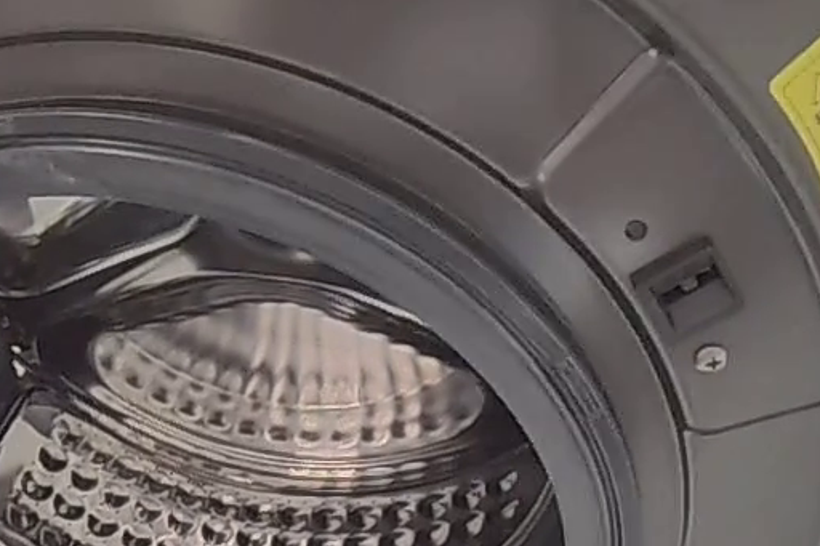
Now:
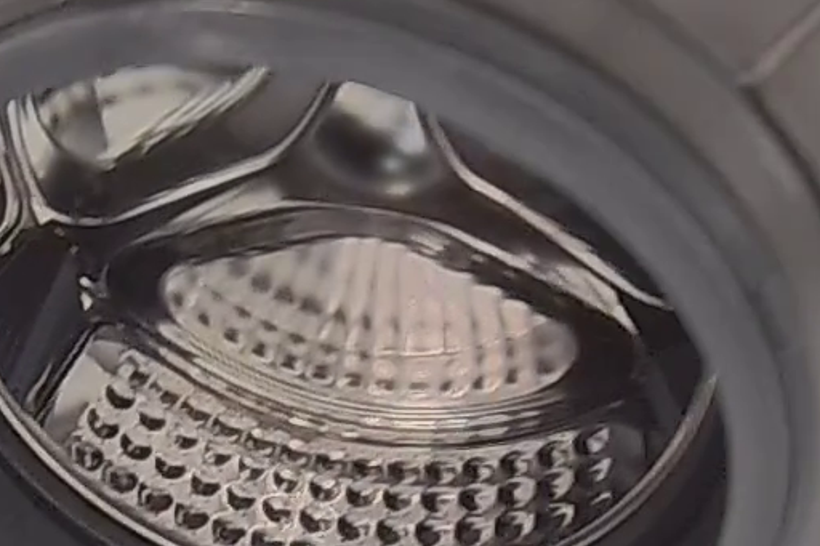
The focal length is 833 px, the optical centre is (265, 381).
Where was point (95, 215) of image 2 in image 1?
[24, 287]
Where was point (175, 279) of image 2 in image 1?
[104, 344]
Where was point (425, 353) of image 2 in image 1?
[345, 404]
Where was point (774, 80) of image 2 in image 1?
[552, 186]
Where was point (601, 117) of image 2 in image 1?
[402, 227]
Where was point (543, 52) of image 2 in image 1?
[346, 175]
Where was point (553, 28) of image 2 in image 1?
[353, 154]
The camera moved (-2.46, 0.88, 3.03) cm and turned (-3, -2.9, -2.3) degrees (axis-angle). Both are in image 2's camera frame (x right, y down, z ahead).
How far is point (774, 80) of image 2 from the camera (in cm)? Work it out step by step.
In image 1: (552, 186)
Lens distortion: too large to triangulate
Depth by eye ≈ 14.3 cm
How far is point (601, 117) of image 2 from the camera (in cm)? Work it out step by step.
In image 1: (402, 227)
Lens distortion: too large to triangulate
Depth by eye ≈ 15.7 cm
